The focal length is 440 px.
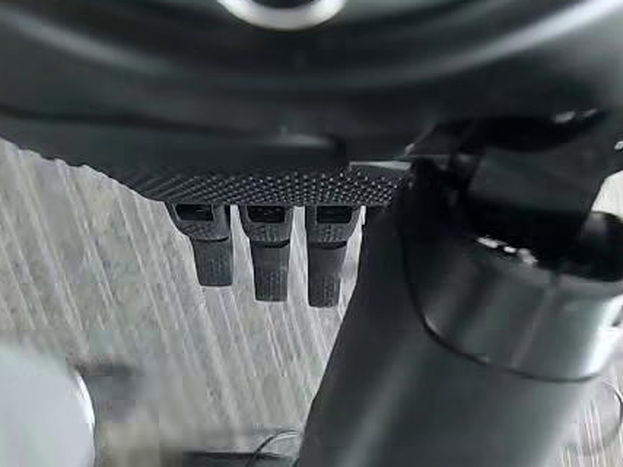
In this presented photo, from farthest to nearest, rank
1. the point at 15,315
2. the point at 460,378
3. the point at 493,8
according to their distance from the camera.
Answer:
the point at 15,315 → the point at 460,378 → the point at 493,8

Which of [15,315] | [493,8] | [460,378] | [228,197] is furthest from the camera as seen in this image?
[15,315]

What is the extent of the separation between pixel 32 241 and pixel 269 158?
63.8cm

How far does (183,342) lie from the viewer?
600 mm

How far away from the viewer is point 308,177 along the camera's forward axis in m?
0.080

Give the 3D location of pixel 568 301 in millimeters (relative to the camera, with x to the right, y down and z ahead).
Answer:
(31, 8, 52)

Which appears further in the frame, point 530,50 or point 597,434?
point 597,434

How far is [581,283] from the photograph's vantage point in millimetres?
52

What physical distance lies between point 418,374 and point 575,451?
2.558ft

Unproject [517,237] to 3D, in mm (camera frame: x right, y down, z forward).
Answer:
(27, 1, 58)

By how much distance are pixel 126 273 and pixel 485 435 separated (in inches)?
23.61

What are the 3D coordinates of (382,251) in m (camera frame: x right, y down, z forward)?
(0.012, 0.003, 0.071)

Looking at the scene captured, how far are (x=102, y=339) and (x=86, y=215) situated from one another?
16.7 centimetres

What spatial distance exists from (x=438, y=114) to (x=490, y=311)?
0.026 meters

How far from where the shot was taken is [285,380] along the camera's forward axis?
0.607m

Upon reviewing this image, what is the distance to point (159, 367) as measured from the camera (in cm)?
59.6

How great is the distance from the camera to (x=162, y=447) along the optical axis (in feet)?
1.943

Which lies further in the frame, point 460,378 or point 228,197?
point 228,197

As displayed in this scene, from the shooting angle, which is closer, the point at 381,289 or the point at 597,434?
the point at 381,289

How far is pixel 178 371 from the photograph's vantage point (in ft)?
1.962

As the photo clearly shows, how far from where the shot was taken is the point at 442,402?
0.065m

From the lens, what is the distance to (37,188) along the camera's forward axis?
590mm

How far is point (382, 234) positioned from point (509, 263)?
2.2cm
